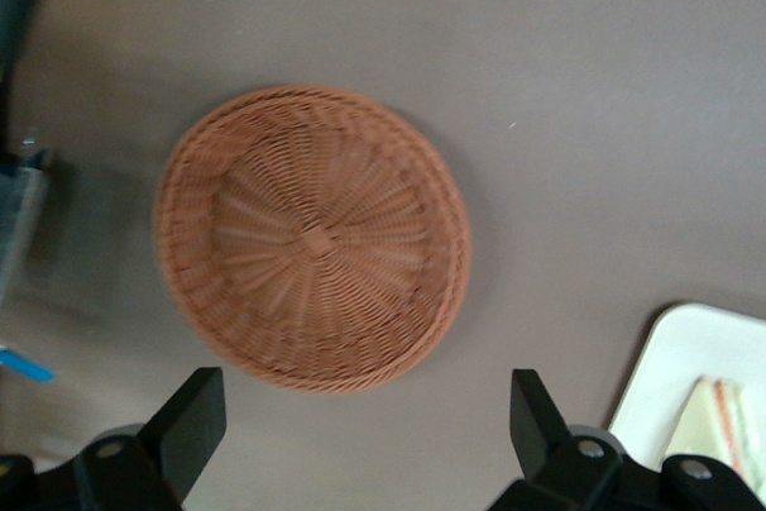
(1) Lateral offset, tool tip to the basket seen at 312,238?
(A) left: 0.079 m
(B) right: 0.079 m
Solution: (A) left: 0.079 m
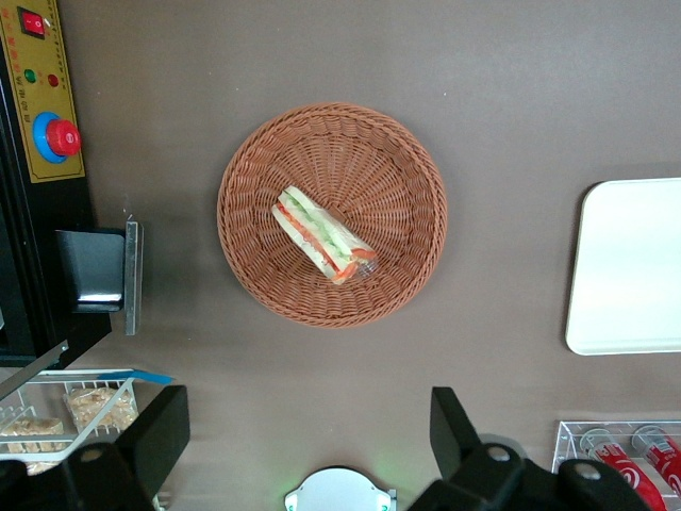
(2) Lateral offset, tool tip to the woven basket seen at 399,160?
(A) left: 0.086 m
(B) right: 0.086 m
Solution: (B) right: 0.086 m
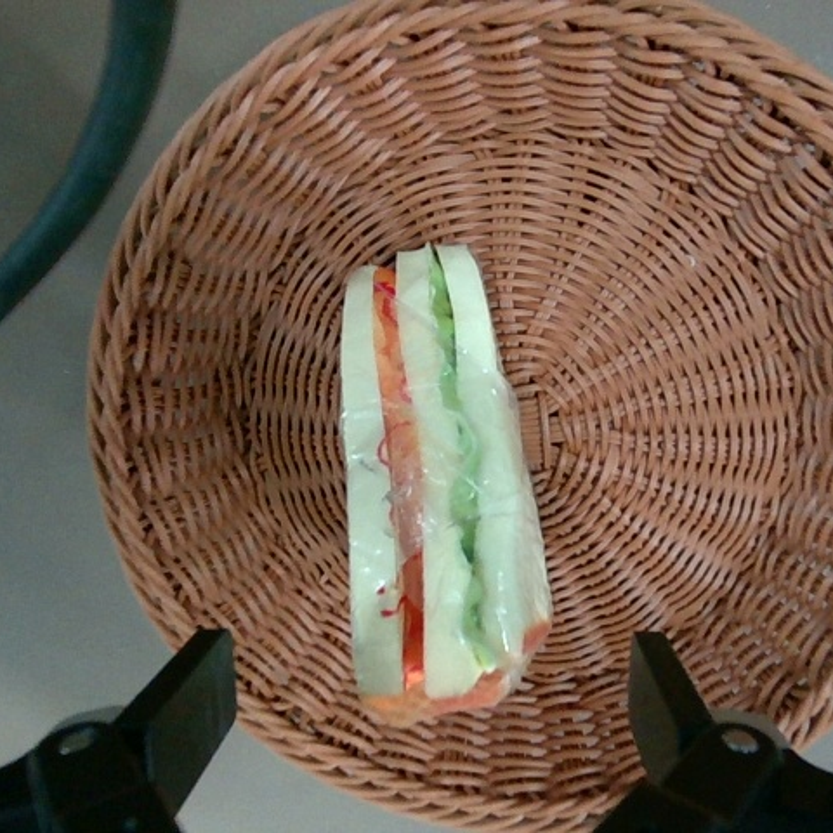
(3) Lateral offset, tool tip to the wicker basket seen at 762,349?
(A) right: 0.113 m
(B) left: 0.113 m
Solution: (A) right: 0.113 m
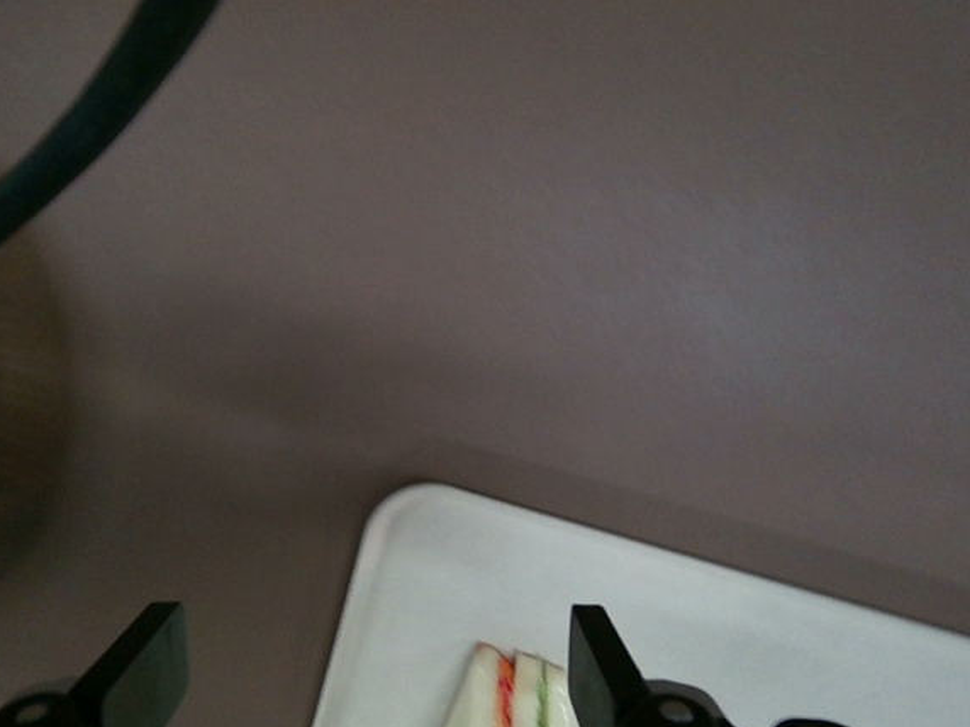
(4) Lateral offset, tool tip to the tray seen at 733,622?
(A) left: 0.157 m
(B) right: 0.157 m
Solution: (B) right: 0.157 m
